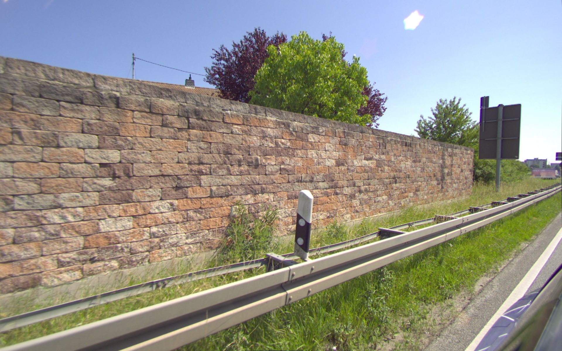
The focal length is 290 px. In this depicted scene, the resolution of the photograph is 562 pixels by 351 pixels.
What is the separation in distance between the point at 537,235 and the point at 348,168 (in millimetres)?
4825

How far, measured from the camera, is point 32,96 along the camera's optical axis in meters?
2.80

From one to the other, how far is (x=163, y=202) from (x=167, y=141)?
2.50ft

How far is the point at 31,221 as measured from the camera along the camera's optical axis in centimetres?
285

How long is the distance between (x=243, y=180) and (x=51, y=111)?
251 cm

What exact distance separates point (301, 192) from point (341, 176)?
1340mm

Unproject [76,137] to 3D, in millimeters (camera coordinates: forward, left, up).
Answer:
(3047, 2104, 352)

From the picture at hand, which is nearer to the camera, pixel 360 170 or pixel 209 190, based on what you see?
pixel 209 190

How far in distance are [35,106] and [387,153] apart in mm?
7267

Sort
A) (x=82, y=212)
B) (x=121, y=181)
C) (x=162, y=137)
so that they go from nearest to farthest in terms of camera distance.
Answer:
(x=82, y=212) → (x=121, y=181) → (x=162, y=137)

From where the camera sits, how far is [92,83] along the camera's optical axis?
3140mm

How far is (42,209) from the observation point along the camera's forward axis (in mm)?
2890

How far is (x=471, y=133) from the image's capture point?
22582 millimetres

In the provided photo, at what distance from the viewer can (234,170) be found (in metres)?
4.46

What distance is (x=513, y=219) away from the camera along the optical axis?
301 inches

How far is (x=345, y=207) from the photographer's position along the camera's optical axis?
6548 millimetres

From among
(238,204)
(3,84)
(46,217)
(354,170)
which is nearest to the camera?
(3,84)

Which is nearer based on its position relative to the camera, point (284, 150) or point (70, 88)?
point (70, 88)

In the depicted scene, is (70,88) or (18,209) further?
(70,88)

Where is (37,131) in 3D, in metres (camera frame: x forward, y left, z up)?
(2.85, 2.35, 0.38)

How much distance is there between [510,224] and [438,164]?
143 inches

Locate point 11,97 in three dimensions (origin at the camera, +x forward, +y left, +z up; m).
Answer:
(2.69, 2.46, 0.67)

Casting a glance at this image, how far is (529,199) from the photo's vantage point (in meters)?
9.46
